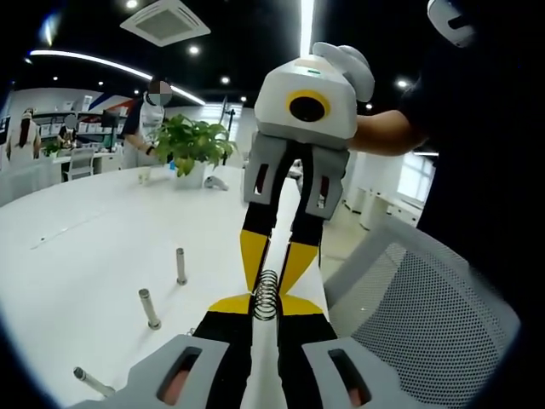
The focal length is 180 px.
Are the camera and point (375, 187) separated by more than 200 cm? Reply YES or NO.
Answer:
YES.
need distance point (199, 67) to point (169, 247)
(in centimetres) Use a full sentence.
Answer:
Taking depth into account, point (199, 67) and point (169, 247) are 437.4 cm apart.
At what distance from the camera does point (153, 328) appear? (in centimetres) Use a full sentence.
Answer:
In this image, the depth of point (153, 328) is roughly 14.3 cm.
